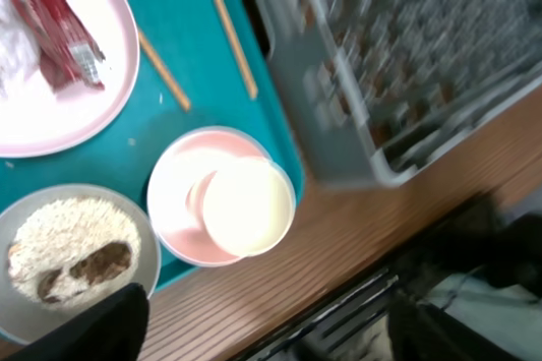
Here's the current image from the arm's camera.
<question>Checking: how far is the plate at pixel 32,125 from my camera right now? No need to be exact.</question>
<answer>It's about 26 cm away.</answer>
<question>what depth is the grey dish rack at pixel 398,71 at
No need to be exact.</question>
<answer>Looks like 42 cm.</answer>
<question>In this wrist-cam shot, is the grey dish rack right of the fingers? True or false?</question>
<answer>True.</answer>
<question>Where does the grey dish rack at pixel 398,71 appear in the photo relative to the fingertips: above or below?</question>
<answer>In the photo, the grey dish rack at pixel 398,71 is above the fingertips.</answer>
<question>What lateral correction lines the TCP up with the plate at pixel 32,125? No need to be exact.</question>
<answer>Probably 19 cm to the left.</answer>
